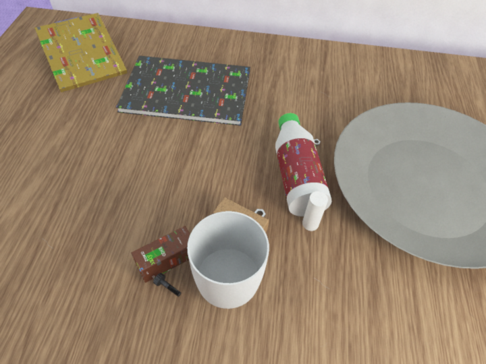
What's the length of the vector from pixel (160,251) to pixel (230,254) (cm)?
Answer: 8.4 centimeters
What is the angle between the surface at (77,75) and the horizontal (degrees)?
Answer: 11 deg
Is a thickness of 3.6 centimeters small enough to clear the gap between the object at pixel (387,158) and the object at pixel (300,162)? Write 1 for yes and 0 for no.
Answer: 0
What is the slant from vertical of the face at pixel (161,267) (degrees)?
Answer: 0 deg
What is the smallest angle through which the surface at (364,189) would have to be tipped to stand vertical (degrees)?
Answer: 66 deg
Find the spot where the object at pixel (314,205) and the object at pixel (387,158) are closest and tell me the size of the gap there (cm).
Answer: 3.6 centimeters
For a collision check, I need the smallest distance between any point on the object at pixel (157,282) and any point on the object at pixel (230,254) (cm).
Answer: 1.9 centimeters
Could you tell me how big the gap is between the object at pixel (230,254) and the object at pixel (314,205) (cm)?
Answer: 7.8 centimeters
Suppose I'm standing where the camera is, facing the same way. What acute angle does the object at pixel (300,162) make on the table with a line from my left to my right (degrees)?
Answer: 83 deg
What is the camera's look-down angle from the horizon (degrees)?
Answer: 54 deg
